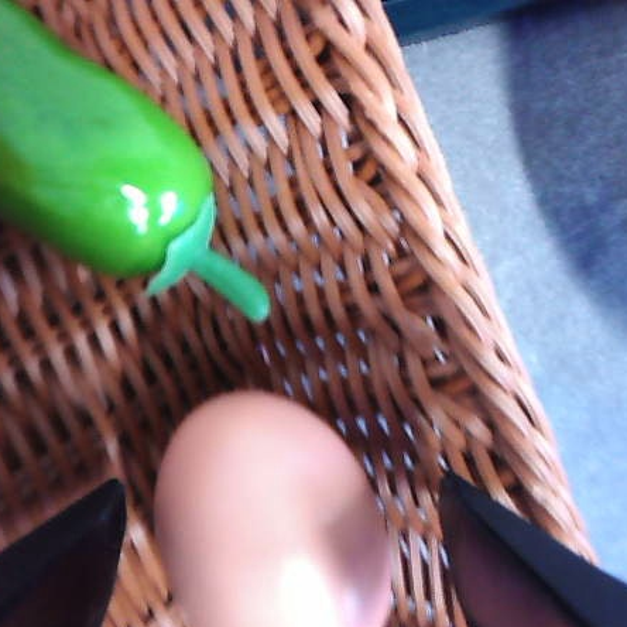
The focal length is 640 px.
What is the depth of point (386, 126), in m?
0.109
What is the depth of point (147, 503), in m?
0.142
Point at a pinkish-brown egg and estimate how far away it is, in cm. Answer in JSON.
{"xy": [274, 538], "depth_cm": 11.5}
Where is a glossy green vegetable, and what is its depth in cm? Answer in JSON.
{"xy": [21, 127], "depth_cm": 10.1}
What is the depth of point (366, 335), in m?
0.128
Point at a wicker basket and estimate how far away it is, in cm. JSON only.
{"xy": [414, 283], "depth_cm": 11.8}
